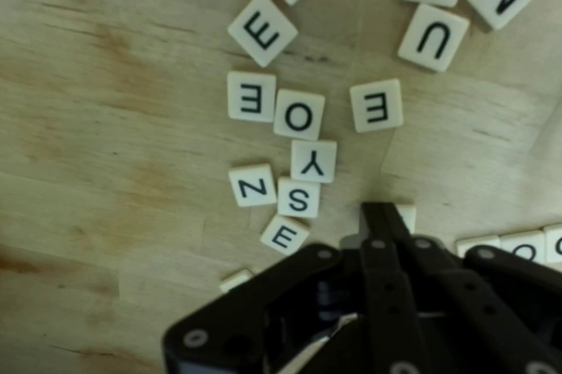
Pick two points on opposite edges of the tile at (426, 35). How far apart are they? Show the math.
Physical size ≈ 1.9 cm
Endpoints: (408, 27), (457, 49)
Apparent size = √((457 − 408)² + (49 − 27)²) = 54 px
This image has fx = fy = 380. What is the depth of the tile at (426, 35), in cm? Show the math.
Depth = focal length × physical size / apparent size = 380 × 1.9 / 54 = 13.4 cm
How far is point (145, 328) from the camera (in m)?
0.226
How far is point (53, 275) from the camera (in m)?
0.211
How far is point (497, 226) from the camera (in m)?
0.173
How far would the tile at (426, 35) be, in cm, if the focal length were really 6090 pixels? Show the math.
Depth = focal length × physical size / apparent size = 6090 × 1.9 / 54 = 214.3 cm
